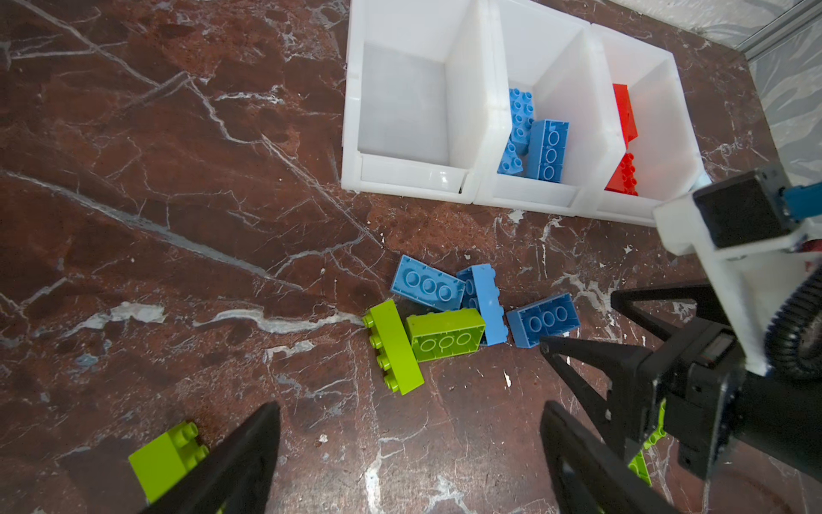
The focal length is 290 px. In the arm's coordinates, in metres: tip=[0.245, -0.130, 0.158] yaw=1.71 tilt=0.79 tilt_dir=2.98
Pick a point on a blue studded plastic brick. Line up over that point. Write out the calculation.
Blue studded plastic brick: pixel (424, 284)
Where the gripper would land: (352, 377)
Gap right in the picture ≈ 0.057 m
Gap up in the picture ≈ 0.072 m
Picture right, in the arm's axes = (cos(yaw), sin(yaw)) = (cos(1.71), sin(1.71)) = (-0.139, 0.990)
Picture up, in the arm's axes = (-sin(yaw), cos(yaw)) = (-0.990, -0.139)
Move = gap right × picture right + gap up × picture up = 0.057 × (-0.139, 0.990) + 0.072 × (-0.990, -0.139) = (-0.079, 0.046) m
New position = tip + move = (0.245, -0.130) + (-0.079, 0.046) = (0.166, -0.084) m
Length of the move = √((-0.079)² + 0.046²) = 0.091 m
Lined up before moving (within 0.02 m)? 0.091 ≥ 0.02, so no
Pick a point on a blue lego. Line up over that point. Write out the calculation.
Blue lego: pixel (480, 298)
Where the gripper would land: (352, 377)
Gap right in the picture ≈ 0.100 m
Gap up in the picture ≈ 0.059 m
Picture right, in the arm's axes = (cos(yaw), sin(yaw)) = (cos(1.71), sin(1.71)) = (-0.139, 0.990)
Picture up, in the arm's axes = (-sin(yaw), cos(yaw)) = (-0.990, -0.139)
Move = gap right × picture right + gap up × picture up = 0.100 × (-0.139, 0.990) + 0.059 × (-0.990, -0.139) = (-0.072, 0.091) m
New position = tip + move = (0.245, -0.130) + (-0.072, 0.091) = (0.173, -0.039) m
Length of the move = √((-0.072)² + 0.091²) = 0.116 m
Lined up before moving (within 0.02 m)? 0.116 ≥ 0.02, so no
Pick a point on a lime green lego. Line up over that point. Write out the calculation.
Lime green lego: pixel (389, 339)
Where the gripper would land: (352, 377)
Gap right in the picture ≈ 0.022 m
Gap up in the picture ≈ 0.027 m
Picture right, in the arm's axes = (cos(yaw), sin(yaw)) = (cos(1.71), sin(1.71)) = (-0.139, 0.990)
Picture up, in the arm's axes = (-sin(yaw), cos(yaw)) = (-0.990, -0.139)
Move = gap right × picture right + gap up × picture up = 0.022 × (-0.139, 0.990) + 0.027 × (-0.990, -0.139) = (-0.030, 0.018) m
New position = tip + move = (0.245, -0.130) + (-0.030, 0.018) = (0.215, -0.112) m
Length of the move = √((-0.030)² + 0.018²) = 0.035 m
Lined up before moving (within 0.02 m)? 0.035 ≥ 0.02, so no
